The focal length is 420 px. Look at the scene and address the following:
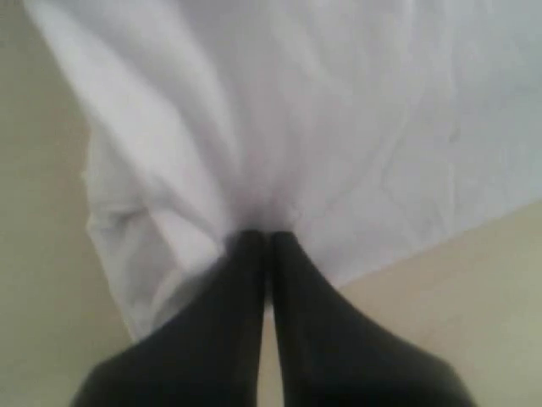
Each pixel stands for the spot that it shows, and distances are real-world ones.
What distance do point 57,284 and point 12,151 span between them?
1.47 inches

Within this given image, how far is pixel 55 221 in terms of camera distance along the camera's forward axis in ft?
0.364

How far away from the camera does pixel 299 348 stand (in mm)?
65

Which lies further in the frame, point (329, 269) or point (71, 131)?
point (329, 269)

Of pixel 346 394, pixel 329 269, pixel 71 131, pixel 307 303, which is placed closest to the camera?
pixel 346 394

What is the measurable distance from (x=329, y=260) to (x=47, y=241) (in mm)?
81

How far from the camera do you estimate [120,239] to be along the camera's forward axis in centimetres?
11.5

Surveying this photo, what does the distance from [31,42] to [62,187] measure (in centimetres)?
3.6

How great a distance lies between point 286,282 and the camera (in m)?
0.093

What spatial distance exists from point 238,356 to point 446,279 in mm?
103

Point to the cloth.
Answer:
[254, 169]

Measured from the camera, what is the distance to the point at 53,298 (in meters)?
0.115

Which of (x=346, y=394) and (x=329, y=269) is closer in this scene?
(x=346, y=394)

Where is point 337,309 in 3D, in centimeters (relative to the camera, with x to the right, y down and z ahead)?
(1.3, 2.4, 8.1)

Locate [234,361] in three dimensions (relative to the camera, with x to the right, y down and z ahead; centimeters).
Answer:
(-0.5, 2.6, 6.1)

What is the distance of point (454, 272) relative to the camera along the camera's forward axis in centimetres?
14.4

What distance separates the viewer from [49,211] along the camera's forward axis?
110 mm

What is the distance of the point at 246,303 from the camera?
86 millimetres
